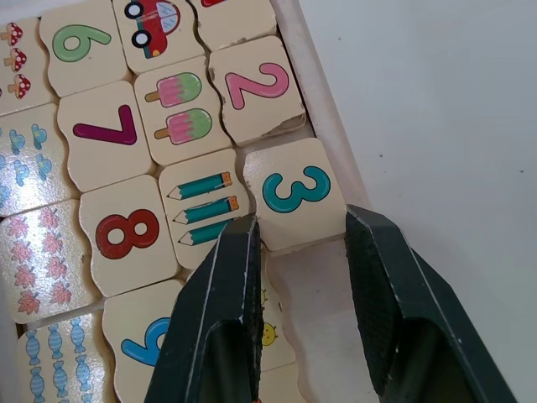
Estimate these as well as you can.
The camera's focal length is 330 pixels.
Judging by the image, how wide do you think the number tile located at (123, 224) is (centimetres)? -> 2.6 centimetres
